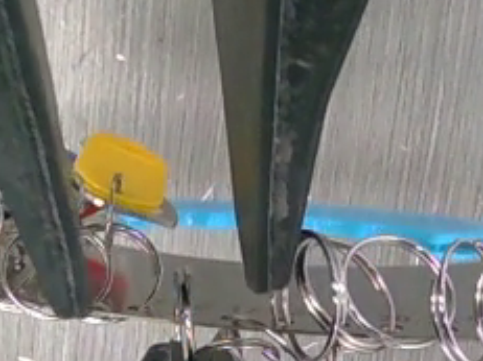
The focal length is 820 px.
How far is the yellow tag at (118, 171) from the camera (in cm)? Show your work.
True size ≈ 2.0 cm
Edges: (80, 153), (164, 192)
Apparent size = √((164 − 80)² + (192 − 153)²) = 93 px
Distance from the camera = focal length × true size ÷ apparent size = 820 × 2.0 ÷ 93 = 17.6 cm
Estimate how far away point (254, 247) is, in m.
0.135
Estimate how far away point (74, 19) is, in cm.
37.8
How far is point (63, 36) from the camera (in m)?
0.380
